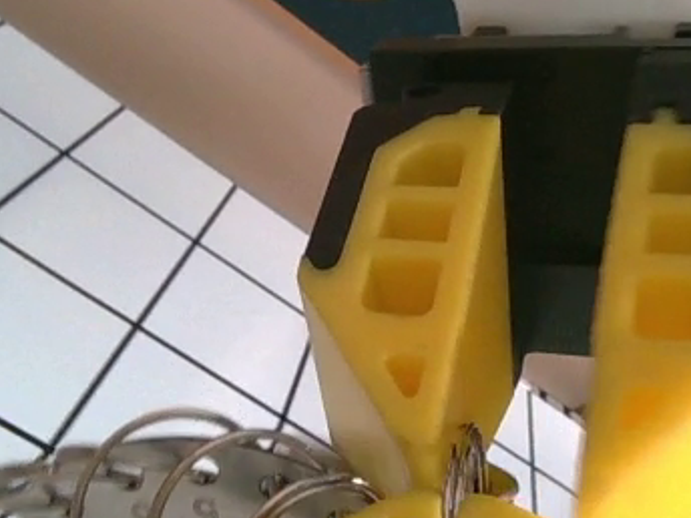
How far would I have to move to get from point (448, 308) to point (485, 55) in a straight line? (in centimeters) 5.9 centimetres
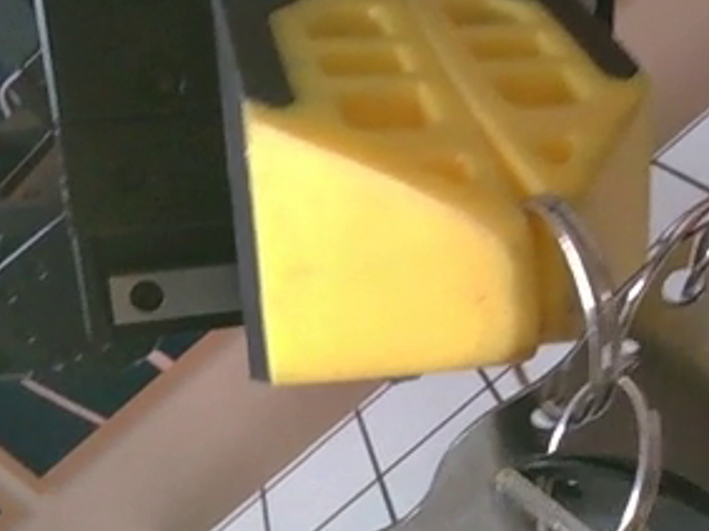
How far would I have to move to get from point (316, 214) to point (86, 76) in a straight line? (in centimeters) 6.5 centimetres
